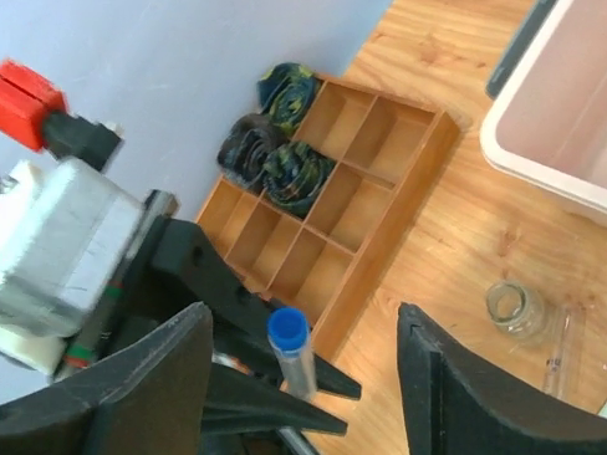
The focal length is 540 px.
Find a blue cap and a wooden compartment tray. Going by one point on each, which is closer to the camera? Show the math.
Blue cap: pixel (289, 326), depth ≈ 17.5 cm
Wooden compartment tray: pixel (310, 261), depth ≈ 62.0 cm
Compare the depths: 17.5 < 62.0
Closer: blue cap
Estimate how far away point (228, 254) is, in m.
0.660
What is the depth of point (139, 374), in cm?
9.2
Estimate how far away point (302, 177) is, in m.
0.598
